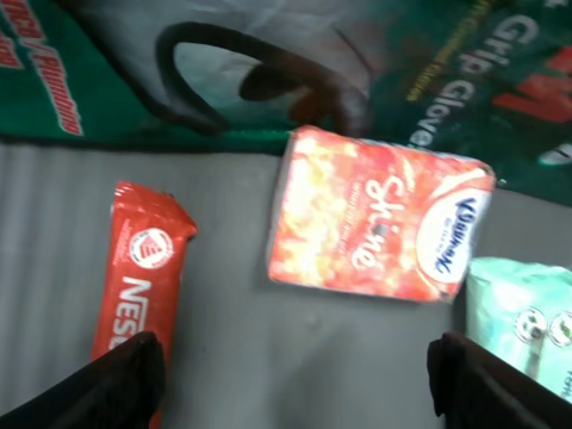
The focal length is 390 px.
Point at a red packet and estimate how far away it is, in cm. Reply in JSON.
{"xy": [379, 213], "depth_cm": 13.2}
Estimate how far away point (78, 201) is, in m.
0.147
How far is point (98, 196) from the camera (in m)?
0.149
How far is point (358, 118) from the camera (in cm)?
13.7
